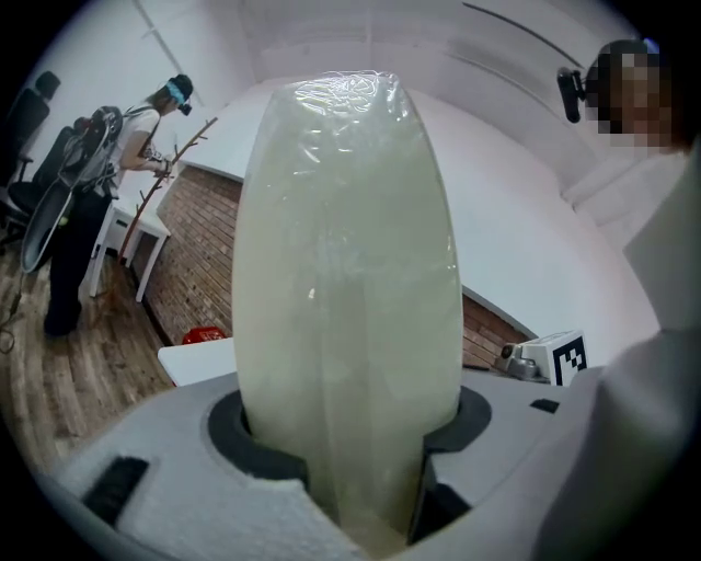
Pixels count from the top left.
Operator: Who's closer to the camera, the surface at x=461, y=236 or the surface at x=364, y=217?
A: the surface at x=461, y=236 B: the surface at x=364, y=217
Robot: B
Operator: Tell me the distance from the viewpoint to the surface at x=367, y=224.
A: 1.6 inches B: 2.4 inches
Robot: B
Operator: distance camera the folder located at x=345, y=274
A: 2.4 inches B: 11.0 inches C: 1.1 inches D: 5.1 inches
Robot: A
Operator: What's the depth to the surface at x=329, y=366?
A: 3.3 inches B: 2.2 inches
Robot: B
